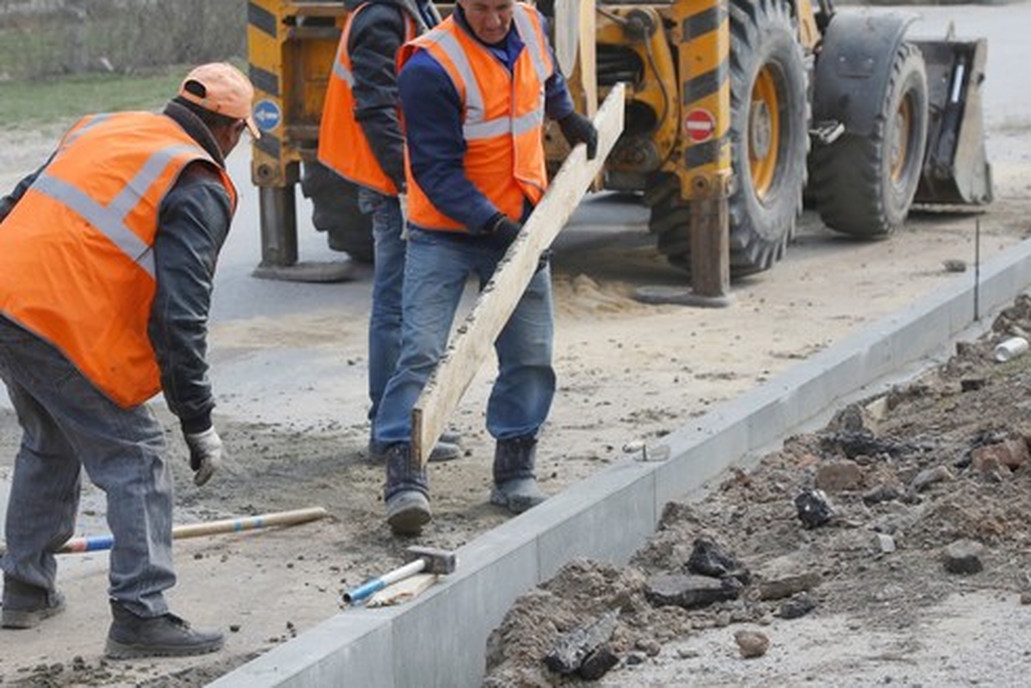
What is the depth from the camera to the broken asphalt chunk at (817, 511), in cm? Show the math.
Edge pixels: (795, 510), (834, 510)
Real size across the line of sight: about 12.1 cm
Size in the image = 834 - 795 = 39 px
Focal length: about 4370 px
Distance from the camera = focal length * real size / size in the image = 4370 * 12.1 / 39 = 1355.8 cm
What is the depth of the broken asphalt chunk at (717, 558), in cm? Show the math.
Edge pixels: (685, 561), (749, 574)
Real size across the line of sight: about 19.1 cm
Size in the image = sqrt((749 - 685)^2 + (574 - 561)^2) = 65 px
Distance from the camera = focal length * real size / size in the image = 4370 * 19.1 / 65 = 1284.1 cm
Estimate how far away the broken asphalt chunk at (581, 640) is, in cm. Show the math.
Edge pixels: (543, 660), (618, 623)
Real size across the line of sight: about 21.4 cm
Size in the image = sqrt((618 - 543)^2 + (660 - 623)^2) = 84 px
Distance from the camera = focal length * real size / size in the image = 4370 * 21.4 / 84 = 1113.3 cm
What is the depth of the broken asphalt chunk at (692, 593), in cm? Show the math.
Edge pixels: (644, 588), (738, 594)
Real size across the line of sight: about 26.5 cm
Size in the image = sqrt((738 - 644)^2 + (594 - 588)^2) = 94 px
Distance from the camera = focal length * real size / size in the image = 4370 * 26.5 / 94 = 1232.0 cm
